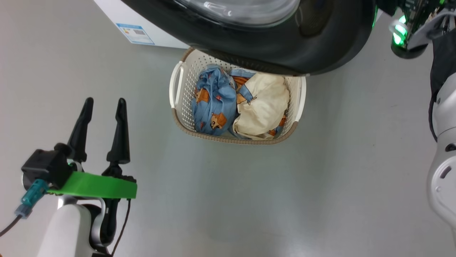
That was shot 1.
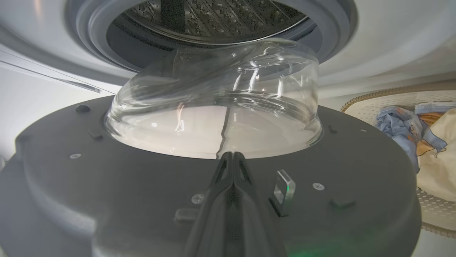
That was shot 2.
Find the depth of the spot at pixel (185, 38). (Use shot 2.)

around 35.2cm

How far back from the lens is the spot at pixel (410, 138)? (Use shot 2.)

around 34.7cm

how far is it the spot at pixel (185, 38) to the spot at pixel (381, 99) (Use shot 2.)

around 44.1cm

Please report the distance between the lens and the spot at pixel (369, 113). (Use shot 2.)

around 41.6cm

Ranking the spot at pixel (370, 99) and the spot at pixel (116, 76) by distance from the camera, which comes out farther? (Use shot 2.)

the spot at pixel (370, 99)

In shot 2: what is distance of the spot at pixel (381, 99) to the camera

around 37.7cm

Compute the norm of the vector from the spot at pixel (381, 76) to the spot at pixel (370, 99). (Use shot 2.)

around 12.7cm

